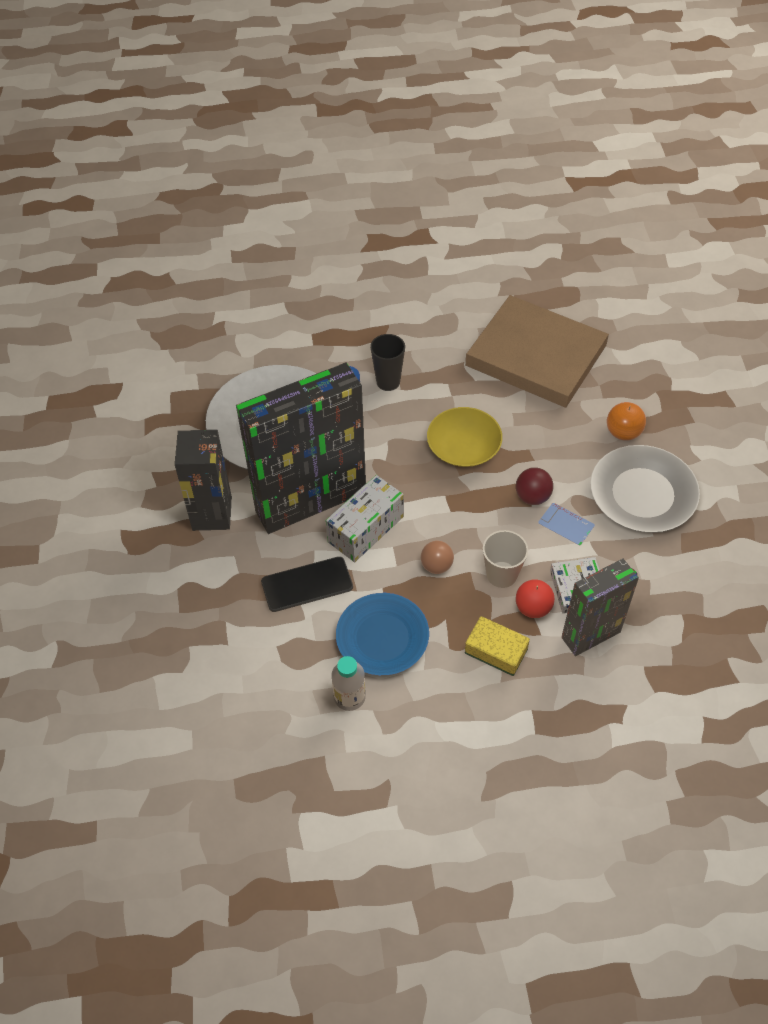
[request] Find the distance between the box at pixel (365, 518) and point (594, 344). Answer in m. Roughly is fine.
[reply] 0.6
[request] From the cup at pixel (388, 360), how far is point (521, 699)? Answer in m. Roughly is fine.
[reply] 0.7
[request] depth from camera for the cup at pixel (388, 360)
Answer in m. Roughly is fine.
[reply] 2.1
